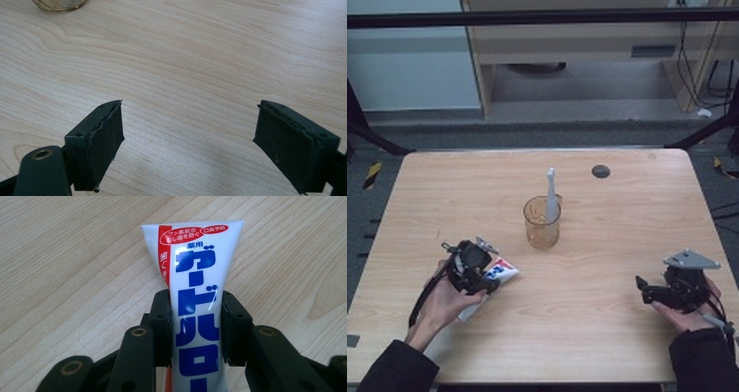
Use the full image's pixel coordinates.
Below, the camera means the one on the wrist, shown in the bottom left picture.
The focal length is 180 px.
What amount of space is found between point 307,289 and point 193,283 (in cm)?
9.6

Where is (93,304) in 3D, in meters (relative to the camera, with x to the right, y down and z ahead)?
(-0.056, 0.007, 0.124)

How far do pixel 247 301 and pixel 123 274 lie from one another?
90mm

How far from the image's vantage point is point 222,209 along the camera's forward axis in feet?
0.439

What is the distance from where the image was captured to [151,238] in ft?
0.308

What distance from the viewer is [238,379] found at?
117 mm

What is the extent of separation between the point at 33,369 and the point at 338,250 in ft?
0.760

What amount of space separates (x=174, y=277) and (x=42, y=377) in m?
0.114

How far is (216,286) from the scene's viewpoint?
3.38 inches

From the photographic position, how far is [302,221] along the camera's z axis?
133 mm

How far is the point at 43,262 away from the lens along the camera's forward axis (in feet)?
0.419

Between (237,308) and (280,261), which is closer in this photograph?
(237,308)

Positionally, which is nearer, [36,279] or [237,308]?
[237,308]

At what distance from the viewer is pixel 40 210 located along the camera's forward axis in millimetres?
133

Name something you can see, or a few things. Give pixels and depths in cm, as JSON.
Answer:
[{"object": "toothpaste tube", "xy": [195, 290], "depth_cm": 8.6}]

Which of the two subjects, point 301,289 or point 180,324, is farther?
point 301,289

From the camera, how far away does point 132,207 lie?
0.438ft

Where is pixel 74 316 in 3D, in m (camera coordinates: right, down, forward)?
(-0.069, 0.016, 0.123)
